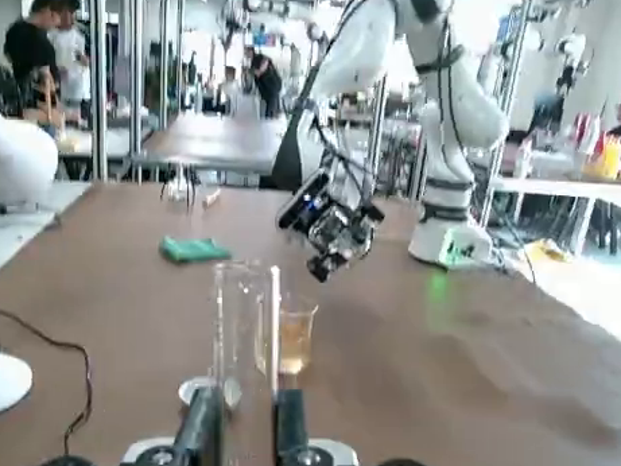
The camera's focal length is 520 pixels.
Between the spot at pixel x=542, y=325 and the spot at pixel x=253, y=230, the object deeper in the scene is the spot at pixel x=253, y=230.
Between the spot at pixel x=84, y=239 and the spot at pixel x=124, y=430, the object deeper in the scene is the spot at pixel x=84, y=239.
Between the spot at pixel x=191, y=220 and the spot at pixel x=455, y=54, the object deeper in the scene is the spot at pixel x=191, y=220.
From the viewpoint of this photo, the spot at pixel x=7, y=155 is 60 cm away.
